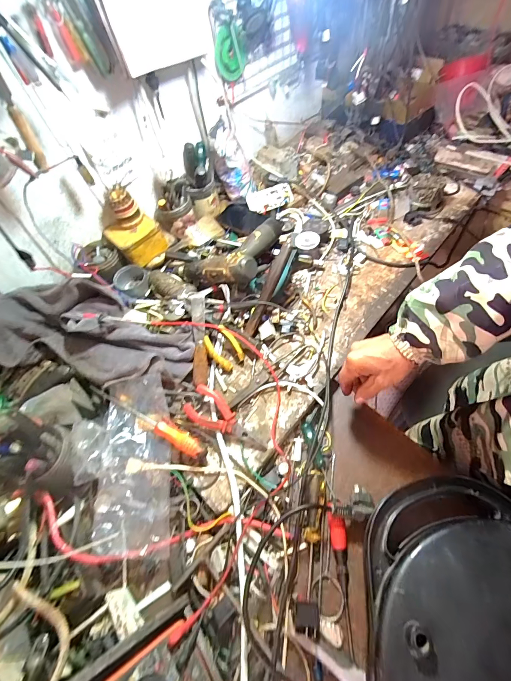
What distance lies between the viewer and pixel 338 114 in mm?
966

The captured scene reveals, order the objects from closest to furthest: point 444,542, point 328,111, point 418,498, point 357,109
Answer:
point 444,542 → point 418,498 → point 357,109 → point 328,111

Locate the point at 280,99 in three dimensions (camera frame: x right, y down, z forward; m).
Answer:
(0.076, -0.736, 0.884)

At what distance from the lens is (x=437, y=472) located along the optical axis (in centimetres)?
50.0

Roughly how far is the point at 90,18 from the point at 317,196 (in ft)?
1.83

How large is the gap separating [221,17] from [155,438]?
0.87 metres

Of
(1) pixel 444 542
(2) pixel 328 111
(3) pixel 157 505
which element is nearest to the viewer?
(1) pixel 444 542

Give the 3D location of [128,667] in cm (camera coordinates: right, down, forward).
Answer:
(-13.1, 33.8, 37.9)

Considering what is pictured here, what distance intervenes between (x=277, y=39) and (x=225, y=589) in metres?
1.22

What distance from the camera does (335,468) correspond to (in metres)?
0.53

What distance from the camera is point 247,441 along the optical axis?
531 millimetres

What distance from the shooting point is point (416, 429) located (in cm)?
67.5

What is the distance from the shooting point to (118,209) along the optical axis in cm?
66.3

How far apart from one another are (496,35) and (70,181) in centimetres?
157.1

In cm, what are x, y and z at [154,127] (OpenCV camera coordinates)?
(-22.5, -48.2, 67.6)

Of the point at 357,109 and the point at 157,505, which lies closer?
the point at 157,505

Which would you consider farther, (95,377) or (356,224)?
(356,224)

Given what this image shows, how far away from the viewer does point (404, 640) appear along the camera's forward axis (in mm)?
349

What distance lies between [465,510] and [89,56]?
894 millimetres

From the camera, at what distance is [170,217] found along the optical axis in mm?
752

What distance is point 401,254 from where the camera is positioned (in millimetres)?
689

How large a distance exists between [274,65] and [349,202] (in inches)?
18.77

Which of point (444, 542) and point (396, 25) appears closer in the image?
point (444, 542)
